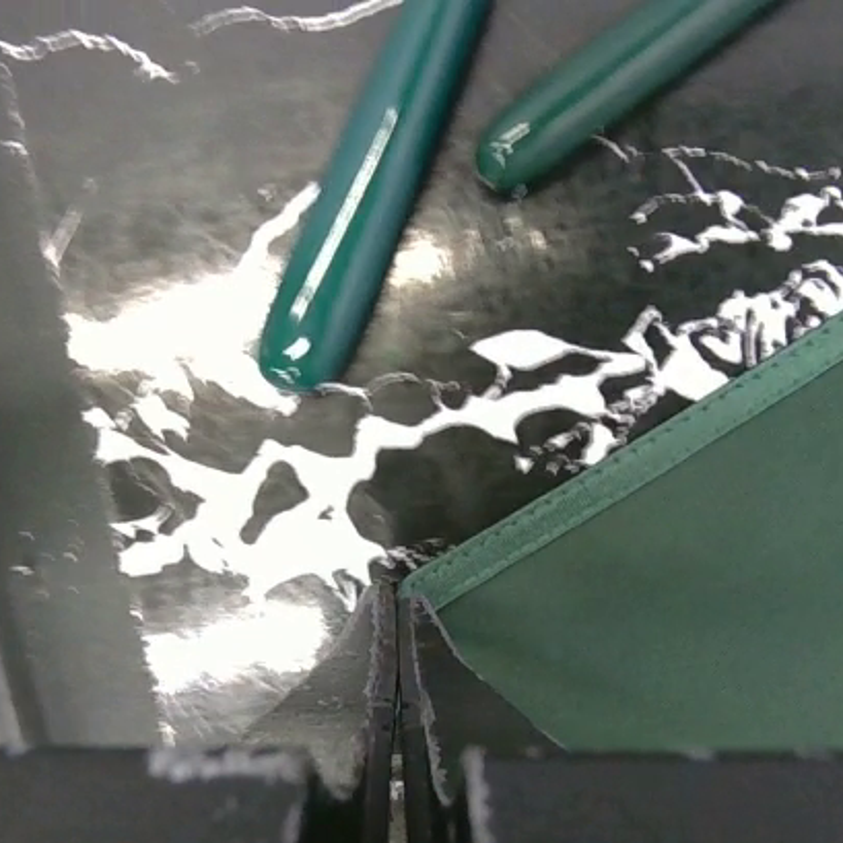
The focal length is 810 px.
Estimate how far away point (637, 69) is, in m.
0.136
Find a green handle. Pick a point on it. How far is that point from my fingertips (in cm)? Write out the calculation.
Where the fingertips would meet: pixel (396, 609), depth ≈ 14.9 cm
Green handle: pixel (345, 248), depth ≈ 13.8 cm
Ahead = object depth − fingertip depth = 13.8 − 14.9 = -1.1 cm
Right of the fingertips ≈ -0.9 cm
Down from the fingertips ≈ -6.3 cm
Distance = √(ahead² + right² + down²) = √((-1.1)² + (-0.9)² + (-6.3)²) = 6.5 cm
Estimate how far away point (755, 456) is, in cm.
14.8
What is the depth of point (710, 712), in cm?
15.4
